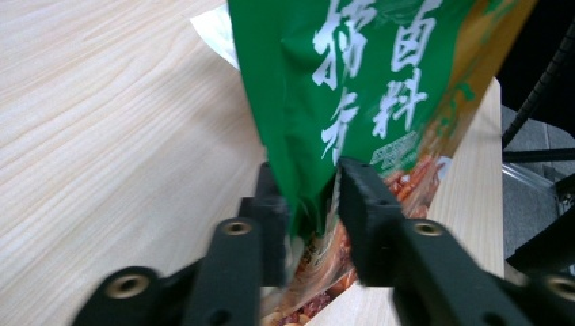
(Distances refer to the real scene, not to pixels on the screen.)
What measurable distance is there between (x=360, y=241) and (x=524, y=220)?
1.395 metres

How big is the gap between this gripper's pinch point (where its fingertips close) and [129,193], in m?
0.150

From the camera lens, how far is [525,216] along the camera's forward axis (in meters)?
1.144

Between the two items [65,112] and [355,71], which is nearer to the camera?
[355,71]

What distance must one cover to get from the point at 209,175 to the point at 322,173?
0.495ft

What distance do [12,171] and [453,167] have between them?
14.26 inches

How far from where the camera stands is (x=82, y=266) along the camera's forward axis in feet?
0.565

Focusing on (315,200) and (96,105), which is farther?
(96,105)

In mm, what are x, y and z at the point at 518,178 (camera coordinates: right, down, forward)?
(998, 66, 1261)

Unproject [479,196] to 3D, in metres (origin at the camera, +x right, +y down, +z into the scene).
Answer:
(0.184, 0.032, 0.281)

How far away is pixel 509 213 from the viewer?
1.133m

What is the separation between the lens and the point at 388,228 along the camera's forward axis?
7.6cm

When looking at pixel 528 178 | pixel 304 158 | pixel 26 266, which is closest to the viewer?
pixel 304 158

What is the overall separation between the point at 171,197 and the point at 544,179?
1632mm

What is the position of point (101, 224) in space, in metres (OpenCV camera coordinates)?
(-0.120, 0.039, 0.188)

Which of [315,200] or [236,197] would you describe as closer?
[315,200]

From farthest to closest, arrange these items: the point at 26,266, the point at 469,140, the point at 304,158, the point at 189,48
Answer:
the point at 469,140 → the point at 189,48 → the point at 26,266 → the point at 304,158

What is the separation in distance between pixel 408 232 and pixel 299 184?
35 millimetres

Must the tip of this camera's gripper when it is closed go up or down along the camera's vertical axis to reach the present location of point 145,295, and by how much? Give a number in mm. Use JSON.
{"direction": "down", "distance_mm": 17}

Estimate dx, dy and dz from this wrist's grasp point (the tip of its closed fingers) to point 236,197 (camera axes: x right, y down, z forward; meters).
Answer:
(-0.048, 0.018, 0.107)

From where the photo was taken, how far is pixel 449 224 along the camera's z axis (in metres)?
0.254

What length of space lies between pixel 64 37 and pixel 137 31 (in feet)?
0.205

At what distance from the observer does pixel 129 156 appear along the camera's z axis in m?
0.218

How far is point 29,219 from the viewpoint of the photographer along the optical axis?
0.590 feet

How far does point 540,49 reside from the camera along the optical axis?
1.089 meters

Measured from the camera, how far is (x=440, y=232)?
6.9cm

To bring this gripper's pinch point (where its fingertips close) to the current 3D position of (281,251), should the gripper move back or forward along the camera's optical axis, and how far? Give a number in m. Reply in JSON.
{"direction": "back", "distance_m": 0.033}
